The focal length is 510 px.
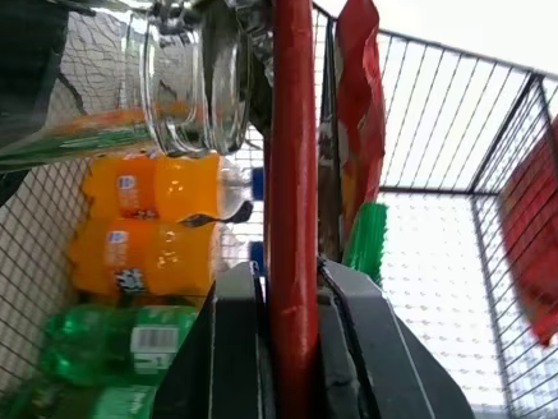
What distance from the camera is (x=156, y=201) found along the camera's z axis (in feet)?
1.355

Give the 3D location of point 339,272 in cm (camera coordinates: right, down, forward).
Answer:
(1.0, 1.1, 8.6)

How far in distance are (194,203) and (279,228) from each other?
1.170ft

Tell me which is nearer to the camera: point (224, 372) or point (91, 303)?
point (224, 372)

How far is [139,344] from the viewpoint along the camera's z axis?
344 millimetres

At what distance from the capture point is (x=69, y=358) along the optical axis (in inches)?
13.56

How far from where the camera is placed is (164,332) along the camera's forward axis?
1.143 ft

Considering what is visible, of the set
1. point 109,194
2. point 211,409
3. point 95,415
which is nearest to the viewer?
point 211,409

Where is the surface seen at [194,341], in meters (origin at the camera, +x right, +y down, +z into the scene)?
(-0.012, 0.019, 0.070)

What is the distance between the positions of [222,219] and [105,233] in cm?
9.5

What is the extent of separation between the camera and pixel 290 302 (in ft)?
0.215

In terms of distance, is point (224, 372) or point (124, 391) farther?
point (124, 391)

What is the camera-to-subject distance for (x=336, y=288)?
79 millimetres

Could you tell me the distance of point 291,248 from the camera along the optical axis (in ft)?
0.217

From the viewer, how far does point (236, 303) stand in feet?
0.245

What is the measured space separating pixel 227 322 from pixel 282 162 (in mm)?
23

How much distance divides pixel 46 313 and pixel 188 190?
14.7 cm

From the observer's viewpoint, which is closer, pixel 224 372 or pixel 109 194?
pixel 224 372

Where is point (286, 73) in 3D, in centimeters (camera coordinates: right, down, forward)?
(0.1, -1.9, 7.1)

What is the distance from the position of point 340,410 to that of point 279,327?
0.041 ft

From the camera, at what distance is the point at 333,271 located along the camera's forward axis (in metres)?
0.086

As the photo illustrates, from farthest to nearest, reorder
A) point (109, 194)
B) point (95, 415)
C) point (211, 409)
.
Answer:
point (109, 194)
point (95, 415)
point (211, 409)
